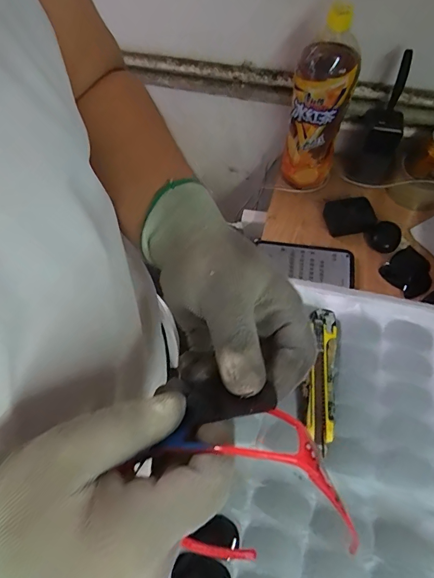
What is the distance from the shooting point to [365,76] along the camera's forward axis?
2.107 feet

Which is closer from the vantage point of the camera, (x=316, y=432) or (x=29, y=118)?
(x=29, y=118)

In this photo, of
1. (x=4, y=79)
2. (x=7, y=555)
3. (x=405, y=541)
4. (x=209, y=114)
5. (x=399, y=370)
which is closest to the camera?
(x=7, y=555)

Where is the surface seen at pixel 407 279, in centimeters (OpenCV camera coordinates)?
(31.1, -1.5, 64.5)

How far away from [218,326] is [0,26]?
0.184 meters

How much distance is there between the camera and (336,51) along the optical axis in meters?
0.529

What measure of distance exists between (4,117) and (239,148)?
2.286 feet

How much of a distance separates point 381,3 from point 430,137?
0.241m

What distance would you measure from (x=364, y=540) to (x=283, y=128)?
1.998ft

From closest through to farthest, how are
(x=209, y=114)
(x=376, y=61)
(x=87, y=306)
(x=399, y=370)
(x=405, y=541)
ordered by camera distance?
(x=87, y=306), (x=405, y=541), (x=399, y=370), (x=376, y=61), (x=209, y=114)

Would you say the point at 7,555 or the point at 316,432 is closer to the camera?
the point at 7,555

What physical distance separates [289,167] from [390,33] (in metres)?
0.249

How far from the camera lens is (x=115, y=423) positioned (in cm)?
19.3

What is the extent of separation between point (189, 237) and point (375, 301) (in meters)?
0.307

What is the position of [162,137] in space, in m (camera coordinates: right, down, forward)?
(-0.046, -0.130, 0.340)

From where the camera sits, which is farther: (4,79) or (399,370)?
(399,370)

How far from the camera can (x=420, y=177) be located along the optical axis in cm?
63.6

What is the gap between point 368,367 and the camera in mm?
447

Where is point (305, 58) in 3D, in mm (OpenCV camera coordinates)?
(122, -316, 538)

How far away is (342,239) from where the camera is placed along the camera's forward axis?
0.667 m

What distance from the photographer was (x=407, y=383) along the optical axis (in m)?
0.440

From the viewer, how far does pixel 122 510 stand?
0.170m

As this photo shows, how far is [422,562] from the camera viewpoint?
35.9 cm
